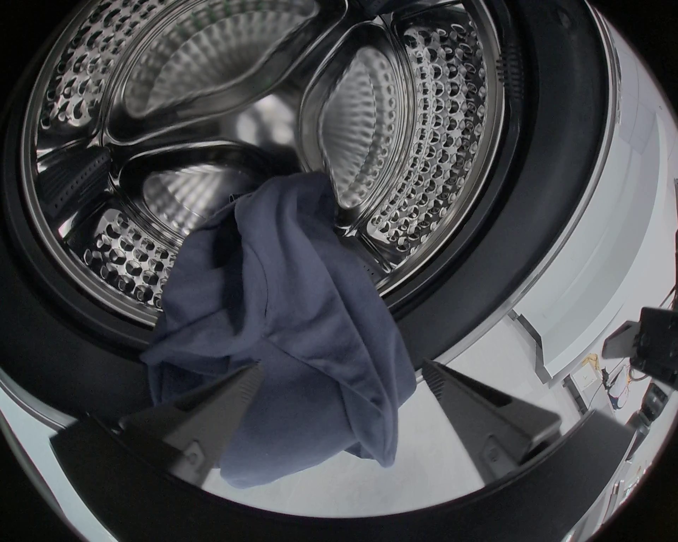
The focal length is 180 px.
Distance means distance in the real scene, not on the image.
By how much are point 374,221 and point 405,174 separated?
0.108 metres

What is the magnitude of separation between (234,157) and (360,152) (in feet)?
0.691

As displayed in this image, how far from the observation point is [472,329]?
11.3 centimetres

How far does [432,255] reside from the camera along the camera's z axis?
15.5 cm

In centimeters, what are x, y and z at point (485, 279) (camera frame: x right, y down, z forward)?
(11.0, 0.7, 11.4)

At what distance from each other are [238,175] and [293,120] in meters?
0.111

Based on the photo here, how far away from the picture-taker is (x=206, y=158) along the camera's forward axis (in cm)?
19.4

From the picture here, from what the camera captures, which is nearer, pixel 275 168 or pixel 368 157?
pixel 275 168

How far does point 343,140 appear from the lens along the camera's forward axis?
10.41 inches

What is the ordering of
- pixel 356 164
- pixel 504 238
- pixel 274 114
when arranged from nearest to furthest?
pixel 504 238, pixel 274 114, pixel 356 164

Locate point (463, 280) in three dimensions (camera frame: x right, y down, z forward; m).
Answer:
(0.100, 0.008, 0.128)

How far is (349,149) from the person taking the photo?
11.16 inches

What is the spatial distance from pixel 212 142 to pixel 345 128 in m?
0.199

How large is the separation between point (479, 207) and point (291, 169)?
0.248 meters

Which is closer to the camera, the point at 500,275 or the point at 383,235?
the point at 500,275

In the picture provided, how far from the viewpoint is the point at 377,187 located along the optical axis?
0.346m

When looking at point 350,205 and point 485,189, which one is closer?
point 485,189

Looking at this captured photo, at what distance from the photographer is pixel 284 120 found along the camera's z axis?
0.193m

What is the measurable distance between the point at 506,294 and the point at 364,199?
306 millimetres

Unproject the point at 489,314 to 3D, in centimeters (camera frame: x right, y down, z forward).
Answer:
(11.0, 3.2, 10.8)

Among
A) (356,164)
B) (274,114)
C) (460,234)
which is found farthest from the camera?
(356,164)

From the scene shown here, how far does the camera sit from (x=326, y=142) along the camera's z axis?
0.249m

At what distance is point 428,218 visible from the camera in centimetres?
27.1
